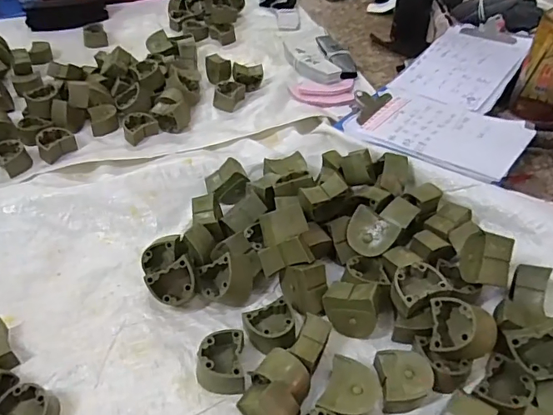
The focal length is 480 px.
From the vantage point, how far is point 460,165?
0.592 metres

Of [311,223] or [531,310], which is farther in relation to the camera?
[311,223]

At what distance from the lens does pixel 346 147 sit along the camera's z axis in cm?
63.9

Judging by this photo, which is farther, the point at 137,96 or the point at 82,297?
the point at 137,96

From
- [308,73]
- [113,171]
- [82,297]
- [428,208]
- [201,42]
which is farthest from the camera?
[201,42]

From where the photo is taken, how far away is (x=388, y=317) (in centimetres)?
47.1

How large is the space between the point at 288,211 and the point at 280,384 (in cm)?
16.3

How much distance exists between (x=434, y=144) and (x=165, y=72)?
0.424 meters

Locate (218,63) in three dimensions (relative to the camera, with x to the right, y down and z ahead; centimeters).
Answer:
(-9.4, -23.3, 77.2)

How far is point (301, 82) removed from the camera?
30.12 inches

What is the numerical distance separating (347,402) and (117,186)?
1.139 ft

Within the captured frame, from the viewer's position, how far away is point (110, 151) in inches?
24.53

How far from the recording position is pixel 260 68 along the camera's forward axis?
2.488ft

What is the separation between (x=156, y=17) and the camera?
37.26 inches

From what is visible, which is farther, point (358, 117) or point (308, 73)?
point (308, 73)

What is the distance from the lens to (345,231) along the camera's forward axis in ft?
1.641

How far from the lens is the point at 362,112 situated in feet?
2.235

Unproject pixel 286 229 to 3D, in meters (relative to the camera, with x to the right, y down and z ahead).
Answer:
(0.009, 0.021, 0.466)

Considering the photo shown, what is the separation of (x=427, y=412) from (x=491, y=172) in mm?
300

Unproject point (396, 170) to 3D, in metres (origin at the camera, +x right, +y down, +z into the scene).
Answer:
(0.138, -0.043, 0.564)

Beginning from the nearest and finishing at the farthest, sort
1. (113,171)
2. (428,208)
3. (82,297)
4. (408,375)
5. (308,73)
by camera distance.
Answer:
(408,375) < (82,297) < (428,208) < (113,171) < (308,73)

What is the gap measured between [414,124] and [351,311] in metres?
0.322

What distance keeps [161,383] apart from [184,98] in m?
0.438
